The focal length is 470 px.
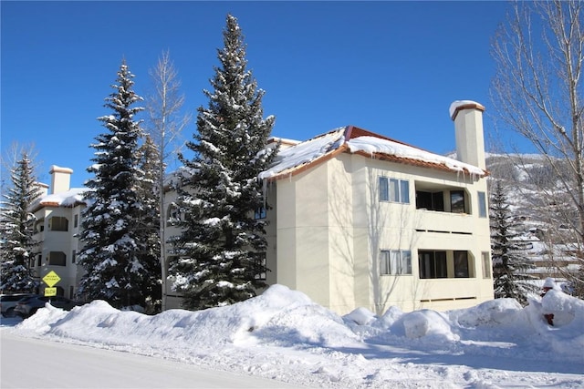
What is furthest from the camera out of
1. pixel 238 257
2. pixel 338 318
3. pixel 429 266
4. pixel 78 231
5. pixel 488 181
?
pixel 78 231

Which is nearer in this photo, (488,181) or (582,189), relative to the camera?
(582,189)

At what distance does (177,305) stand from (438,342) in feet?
55.6

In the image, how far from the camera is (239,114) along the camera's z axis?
20.3 meters

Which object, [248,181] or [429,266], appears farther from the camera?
[429,266]

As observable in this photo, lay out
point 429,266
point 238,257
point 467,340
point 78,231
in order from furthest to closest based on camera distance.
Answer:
point 78,231 → point 429,266 → point 238,257 → point 467,340

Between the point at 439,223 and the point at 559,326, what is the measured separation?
1163cm

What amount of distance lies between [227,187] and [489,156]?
11.2 m

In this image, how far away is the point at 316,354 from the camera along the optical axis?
10070 millimetres

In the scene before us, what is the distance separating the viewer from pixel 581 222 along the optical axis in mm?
11227

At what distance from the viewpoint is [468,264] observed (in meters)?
22.8

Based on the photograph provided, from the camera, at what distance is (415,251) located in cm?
2053

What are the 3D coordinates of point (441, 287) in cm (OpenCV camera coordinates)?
(674, 420, 2103)

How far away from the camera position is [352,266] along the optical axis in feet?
61.0

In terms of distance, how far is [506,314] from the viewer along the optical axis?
11.8 metres

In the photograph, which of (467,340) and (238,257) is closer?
(467,340)

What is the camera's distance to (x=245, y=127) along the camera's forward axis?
65.0 feet

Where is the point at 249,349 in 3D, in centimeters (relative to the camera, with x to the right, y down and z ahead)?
(-100, 366, 1099)

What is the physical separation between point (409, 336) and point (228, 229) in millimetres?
9678

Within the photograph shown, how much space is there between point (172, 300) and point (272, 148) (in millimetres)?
10499

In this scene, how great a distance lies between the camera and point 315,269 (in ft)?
58.4

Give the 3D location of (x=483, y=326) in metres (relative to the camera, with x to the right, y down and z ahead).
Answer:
(4.96, 3.43, 12.08)

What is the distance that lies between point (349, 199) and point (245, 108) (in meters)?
6.11
